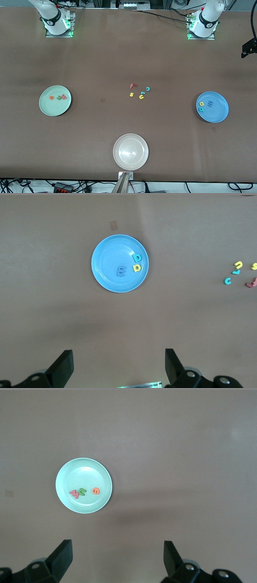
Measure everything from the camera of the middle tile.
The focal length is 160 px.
Gripper-view vertical move to the blue plate near (107, 256):
Up
sideways alignment to the blue plate near (107, 256):
71 mm to the left
fingers to the blue plate near (107, 256) forward along the gripper's axis:
398 mm
